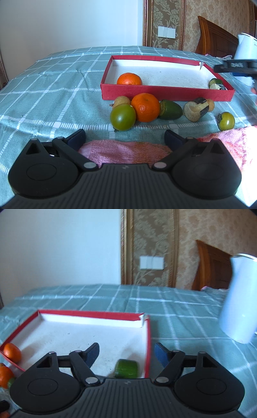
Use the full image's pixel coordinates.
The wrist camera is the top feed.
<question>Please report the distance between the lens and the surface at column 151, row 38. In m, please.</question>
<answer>0.81</answer>
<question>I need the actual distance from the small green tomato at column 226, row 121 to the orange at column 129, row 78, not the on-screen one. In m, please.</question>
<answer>0.18</answer>
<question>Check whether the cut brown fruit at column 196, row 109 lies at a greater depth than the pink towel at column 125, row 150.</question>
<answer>Yes.</answer>
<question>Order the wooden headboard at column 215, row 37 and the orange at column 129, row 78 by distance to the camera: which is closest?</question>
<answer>orange</answer>
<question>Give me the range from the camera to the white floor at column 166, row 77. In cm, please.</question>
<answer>30</answer>
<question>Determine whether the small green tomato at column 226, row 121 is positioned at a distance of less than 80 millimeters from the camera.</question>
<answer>No.</answer>
